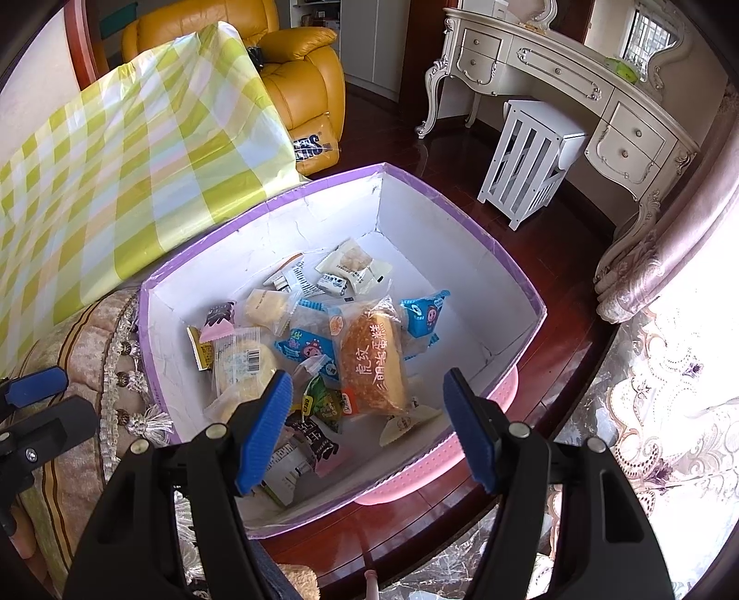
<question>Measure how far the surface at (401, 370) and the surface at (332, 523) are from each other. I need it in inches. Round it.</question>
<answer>25 in.</answer>
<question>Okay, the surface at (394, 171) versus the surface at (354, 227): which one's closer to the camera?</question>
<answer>The surface at (394, 171).</answer>
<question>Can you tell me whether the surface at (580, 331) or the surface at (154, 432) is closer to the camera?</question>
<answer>The surface at (154, 432).</answer>
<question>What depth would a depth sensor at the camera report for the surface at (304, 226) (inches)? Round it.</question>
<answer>12 in.</answer>
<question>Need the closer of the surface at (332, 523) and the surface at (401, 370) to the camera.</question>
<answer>The surface at (401, 370).</answer>
